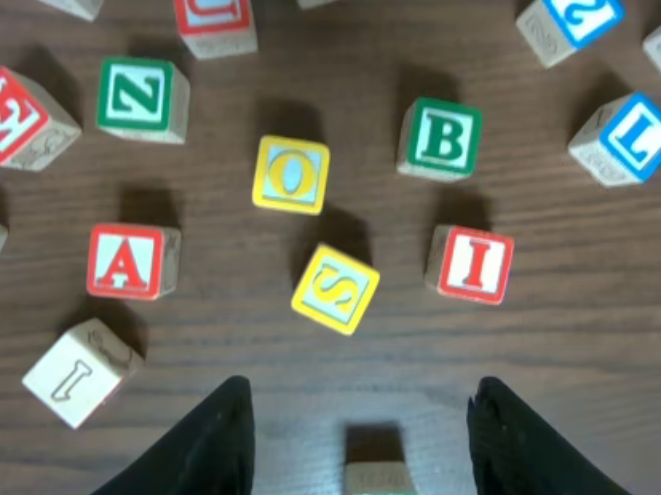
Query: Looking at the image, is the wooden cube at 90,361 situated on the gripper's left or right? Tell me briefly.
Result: Left for the wooden cube at 90,361.
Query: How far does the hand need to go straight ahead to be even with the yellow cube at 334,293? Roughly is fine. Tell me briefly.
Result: 114 millimeters.
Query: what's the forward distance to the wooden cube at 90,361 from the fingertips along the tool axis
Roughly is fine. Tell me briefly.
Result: 94 millimeters or so.
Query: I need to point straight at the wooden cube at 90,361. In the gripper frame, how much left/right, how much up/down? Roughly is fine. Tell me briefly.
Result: Move 109 millimeters left and 71 millimeters down.
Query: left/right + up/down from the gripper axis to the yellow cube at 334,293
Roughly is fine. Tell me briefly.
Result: You'd move 10 millimeters left and 51 millimeters down.
